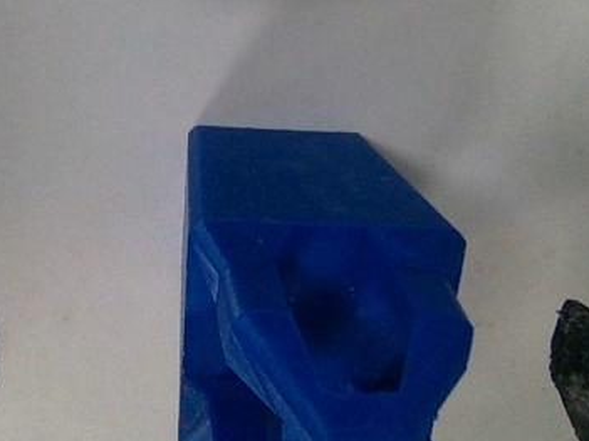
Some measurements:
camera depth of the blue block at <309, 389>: 3.5 inches
